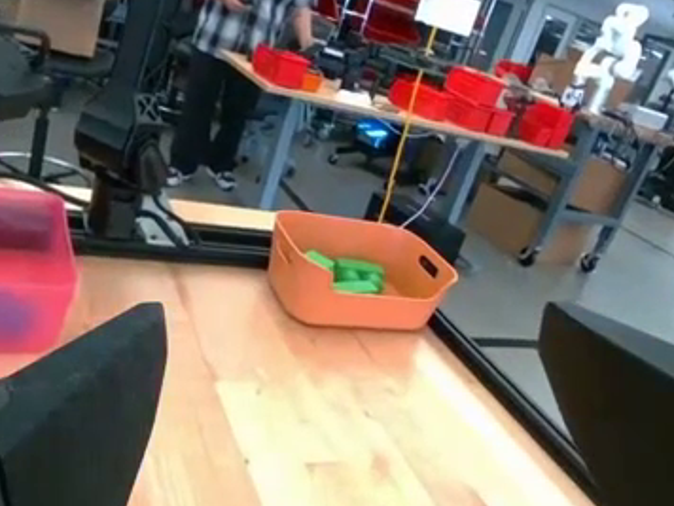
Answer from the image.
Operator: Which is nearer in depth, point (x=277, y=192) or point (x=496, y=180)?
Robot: Point (x=277, y=192).
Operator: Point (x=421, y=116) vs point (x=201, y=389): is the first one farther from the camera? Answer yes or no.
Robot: Yes.
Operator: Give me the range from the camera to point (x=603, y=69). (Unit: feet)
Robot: 10.8ft.
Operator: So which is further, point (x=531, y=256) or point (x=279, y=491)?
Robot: Point (x=531, y=256).
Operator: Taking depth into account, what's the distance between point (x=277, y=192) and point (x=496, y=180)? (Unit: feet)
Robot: 5.0ft.
